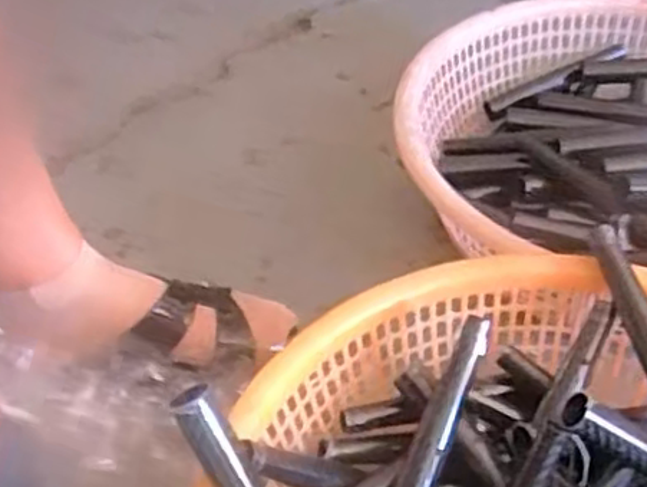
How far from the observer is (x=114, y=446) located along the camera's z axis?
1.967 ft

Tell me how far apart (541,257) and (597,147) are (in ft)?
0.67

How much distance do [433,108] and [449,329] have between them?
0.882 ft

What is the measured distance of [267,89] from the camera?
97.8 centimetres

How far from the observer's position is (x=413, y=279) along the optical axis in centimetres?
57.4

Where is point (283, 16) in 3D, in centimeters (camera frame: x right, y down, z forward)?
(-4.9, -28.0, 110.7)

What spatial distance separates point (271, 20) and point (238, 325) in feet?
1.76

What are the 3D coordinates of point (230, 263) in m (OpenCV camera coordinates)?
(-0.082, 0.018, 0.776)

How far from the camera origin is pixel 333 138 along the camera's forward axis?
2.973 ft

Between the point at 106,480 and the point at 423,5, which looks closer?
the point at 106,480

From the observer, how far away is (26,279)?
0.58 m

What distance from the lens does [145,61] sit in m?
1.03

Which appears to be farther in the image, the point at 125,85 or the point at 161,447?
the point at 125,85

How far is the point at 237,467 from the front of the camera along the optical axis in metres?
0.45

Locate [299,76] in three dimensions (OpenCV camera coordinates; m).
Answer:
(-0.027, -0.186, 0.999)

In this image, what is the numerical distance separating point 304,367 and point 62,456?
19.1 centimetres

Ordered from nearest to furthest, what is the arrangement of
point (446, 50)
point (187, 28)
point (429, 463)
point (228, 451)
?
point (228, 451) < point (429, 463) < point (446, 50) < point (187, 28)

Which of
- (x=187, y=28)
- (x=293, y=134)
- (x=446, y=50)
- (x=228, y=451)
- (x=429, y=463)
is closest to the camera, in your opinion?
(x=228, y=451)

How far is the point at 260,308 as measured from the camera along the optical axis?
69.2cm

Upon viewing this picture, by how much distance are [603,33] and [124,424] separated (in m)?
0.58

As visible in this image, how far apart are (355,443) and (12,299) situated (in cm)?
24.8

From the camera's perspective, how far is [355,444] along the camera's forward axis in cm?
56.2

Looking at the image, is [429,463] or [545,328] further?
[545,328]
